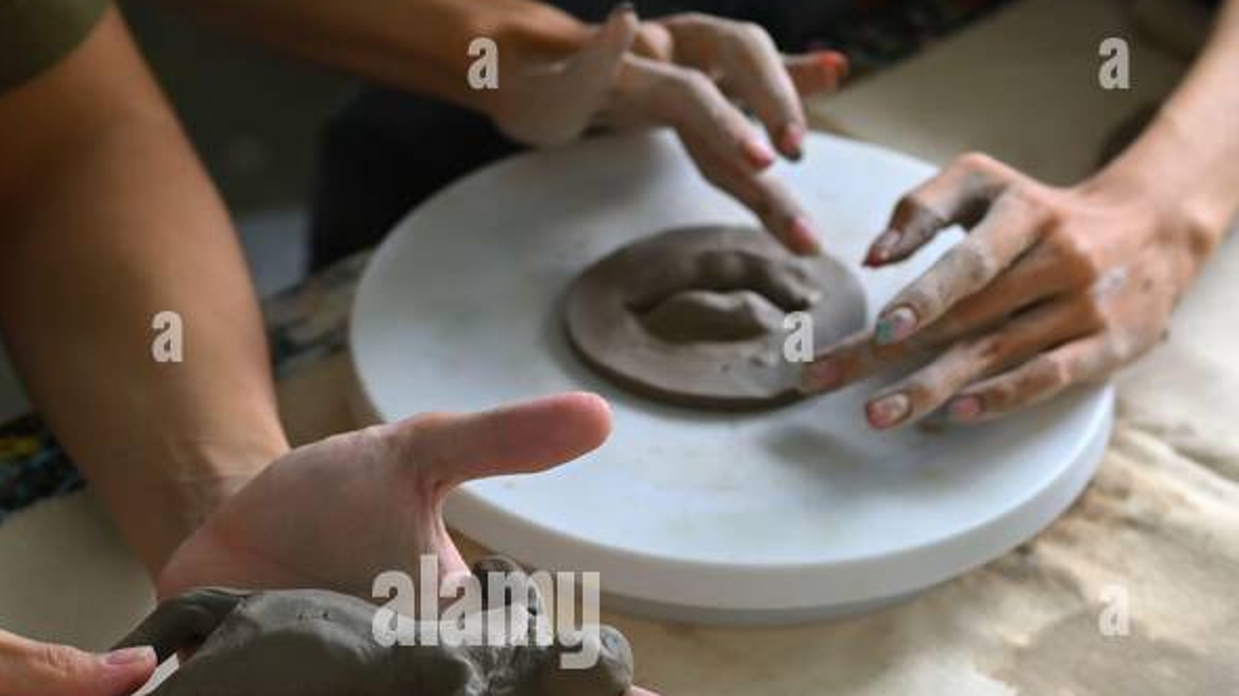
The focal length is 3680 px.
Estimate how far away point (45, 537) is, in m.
1.37
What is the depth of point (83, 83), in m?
1.43
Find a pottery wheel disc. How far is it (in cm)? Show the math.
Location: (686, 461)
Opposite edges: (369, 263), (1025, 539)
Apparent span = sqrt((1025 - 369)^2 + (539 - 263)^2) = 712 px
Physical span ≈ 26.8 cm
Distance from the camera = focal length * physical span / apparent span = 3680 * 26.8 / 712 = 138.5 cm
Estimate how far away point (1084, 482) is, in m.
1.41
